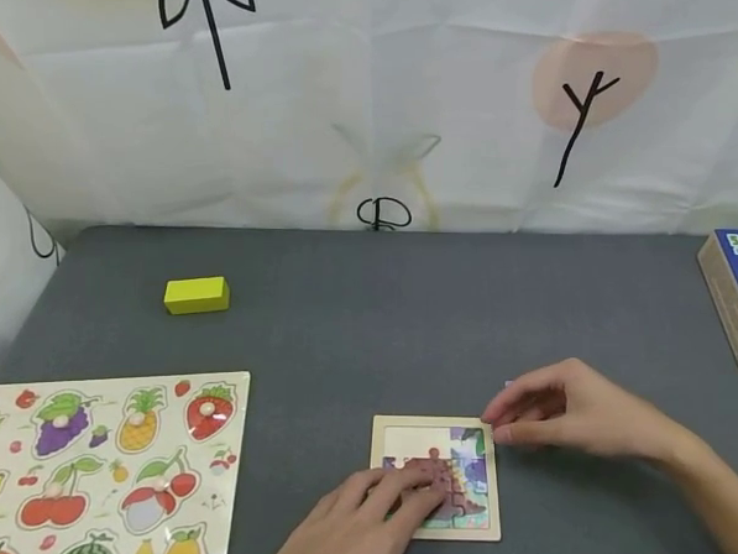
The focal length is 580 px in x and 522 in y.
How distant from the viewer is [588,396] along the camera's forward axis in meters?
0.45

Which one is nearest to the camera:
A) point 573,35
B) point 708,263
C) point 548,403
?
point 573,35

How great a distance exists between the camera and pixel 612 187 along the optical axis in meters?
0.62

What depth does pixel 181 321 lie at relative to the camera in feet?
2.12

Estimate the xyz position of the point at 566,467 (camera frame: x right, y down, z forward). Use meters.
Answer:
(0.172, 0.182, 0.513)

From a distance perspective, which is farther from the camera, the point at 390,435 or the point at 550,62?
the point at 390,435

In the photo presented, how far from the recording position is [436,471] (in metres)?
0.52

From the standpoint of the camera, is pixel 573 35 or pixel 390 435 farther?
pixel 390 435

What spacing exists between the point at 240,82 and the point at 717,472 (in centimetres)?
52.3

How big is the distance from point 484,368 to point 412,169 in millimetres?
248

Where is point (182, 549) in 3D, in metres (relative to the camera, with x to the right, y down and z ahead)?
(-0.146, 0.238, 0.497)

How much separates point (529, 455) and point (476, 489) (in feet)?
0.18

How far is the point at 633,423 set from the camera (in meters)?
0.42

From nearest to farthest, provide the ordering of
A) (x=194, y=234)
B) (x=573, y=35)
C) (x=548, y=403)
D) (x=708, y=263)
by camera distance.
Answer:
(x=573, y=35)
(x=548, y=403)
(x=708, y=263)
(x=194, y=234)

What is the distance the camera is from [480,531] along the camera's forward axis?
49.1 cm

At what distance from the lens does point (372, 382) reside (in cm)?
58.0

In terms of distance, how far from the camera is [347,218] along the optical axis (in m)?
0.71

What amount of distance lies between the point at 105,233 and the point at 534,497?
1.958ft

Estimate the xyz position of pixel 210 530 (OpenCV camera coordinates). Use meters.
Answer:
(-0.127, 0.227, 0.507)

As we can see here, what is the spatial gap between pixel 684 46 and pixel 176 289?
0.56 metres

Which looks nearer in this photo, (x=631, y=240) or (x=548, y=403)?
(x=548, y=403)

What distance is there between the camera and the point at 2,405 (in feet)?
1.95

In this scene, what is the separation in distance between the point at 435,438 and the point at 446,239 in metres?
0.27
